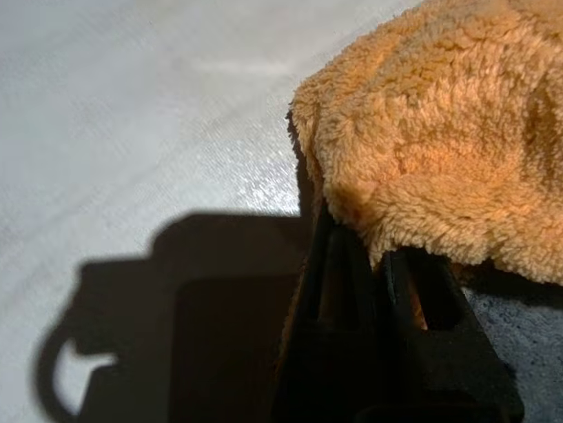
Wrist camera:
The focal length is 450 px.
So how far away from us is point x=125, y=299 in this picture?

12.8 cm.

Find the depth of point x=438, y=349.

7.7 cm.

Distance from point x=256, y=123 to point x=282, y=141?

1.0 cm.

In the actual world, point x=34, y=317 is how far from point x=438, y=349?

10.6 cm.

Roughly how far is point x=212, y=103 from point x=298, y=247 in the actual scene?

5.0 cm.

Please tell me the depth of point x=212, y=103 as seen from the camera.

13.5 cm.

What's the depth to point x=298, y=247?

13.1 cm.

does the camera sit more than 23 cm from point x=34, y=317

No.

